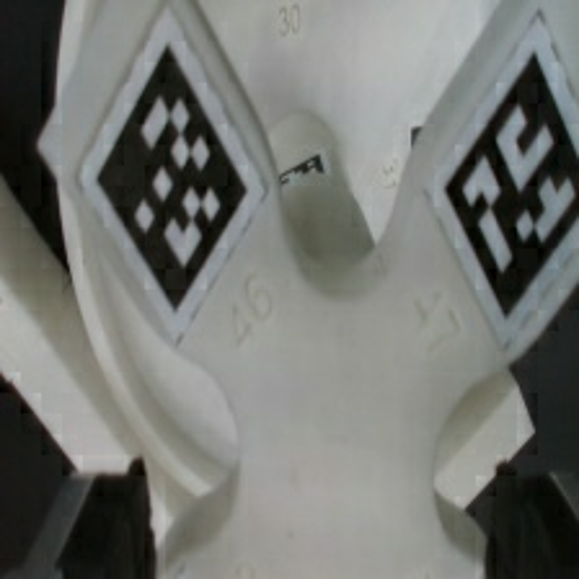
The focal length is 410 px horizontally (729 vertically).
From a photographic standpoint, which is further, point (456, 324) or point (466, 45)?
point (466, 45)

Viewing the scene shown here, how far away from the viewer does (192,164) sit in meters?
0.07

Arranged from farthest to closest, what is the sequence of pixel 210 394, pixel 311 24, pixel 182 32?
1. pixel 210 394
2. pixel 311 24
3. pixel 182 32

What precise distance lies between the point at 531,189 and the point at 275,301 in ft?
0.16

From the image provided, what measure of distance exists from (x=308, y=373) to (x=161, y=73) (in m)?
0.04

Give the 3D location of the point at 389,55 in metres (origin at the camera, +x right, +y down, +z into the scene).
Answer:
(0.042, -0.056, 0.178)

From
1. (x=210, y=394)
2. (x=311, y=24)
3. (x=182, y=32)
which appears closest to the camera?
(x=182, y=32)

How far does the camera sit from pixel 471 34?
178mm

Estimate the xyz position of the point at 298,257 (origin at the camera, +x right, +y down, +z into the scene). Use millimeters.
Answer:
(1, -3, 81)

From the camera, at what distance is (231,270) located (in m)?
0.08

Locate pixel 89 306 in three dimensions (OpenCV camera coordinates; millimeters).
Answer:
(-91, 5, 182)

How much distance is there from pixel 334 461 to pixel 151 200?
0.153ft

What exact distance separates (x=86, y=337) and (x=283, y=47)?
0.12m

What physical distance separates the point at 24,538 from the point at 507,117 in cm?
26.4

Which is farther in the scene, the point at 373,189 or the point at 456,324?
the point at 373,189

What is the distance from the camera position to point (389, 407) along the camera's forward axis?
0.272 feet

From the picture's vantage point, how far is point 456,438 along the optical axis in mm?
205

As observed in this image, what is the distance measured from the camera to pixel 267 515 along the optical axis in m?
0.09

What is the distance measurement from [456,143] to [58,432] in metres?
0.18

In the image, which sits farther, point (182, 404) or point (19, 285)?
point (182, 404)

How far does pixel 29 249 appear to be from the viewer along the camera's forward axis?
0.18 metres

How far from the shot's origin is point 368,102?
0.18 meters

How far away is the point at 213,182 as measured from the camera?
76 millimetres
